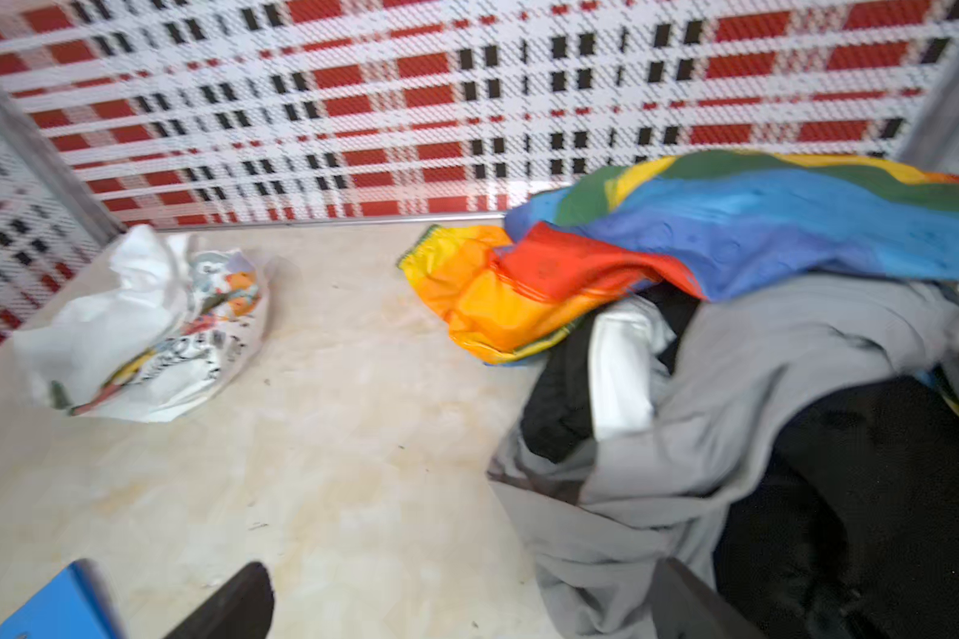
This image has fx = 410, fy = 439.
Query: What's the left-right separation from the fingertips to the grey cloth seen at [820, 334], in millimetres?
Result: It comes to 167 mm right.
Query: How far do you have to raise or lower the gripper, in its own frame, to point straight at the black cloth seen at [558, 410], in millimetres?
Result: It's 88 mm down in the gripper's frame.
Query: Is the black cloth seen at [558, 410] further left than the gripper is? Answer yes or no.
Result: no
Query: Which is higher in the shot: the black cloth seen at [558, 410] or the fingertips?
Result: In the shot, the black cloth seen at [558, 410] appears higher than the fingertips.
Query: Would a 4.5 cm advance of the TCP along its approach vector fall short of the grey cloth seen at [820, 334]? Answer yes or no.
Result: yes
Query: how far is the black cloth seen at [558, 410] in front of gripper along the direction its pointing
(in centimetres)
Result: Around 19.8 cm forward.
